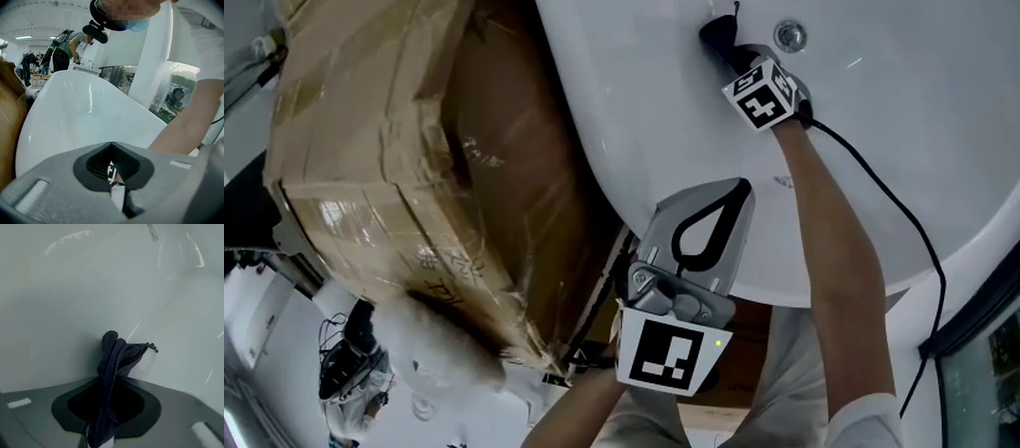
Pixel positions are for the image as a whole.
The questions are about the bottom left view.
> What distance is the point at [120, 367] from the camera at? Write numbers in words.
Ten centimetres
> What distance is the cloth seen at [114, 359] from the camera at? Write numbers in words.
Ten centimetres
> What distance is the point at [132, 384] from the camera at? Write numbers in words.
Eight centimetres
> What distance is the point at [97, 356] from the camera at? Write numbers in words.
Eleven centimetres
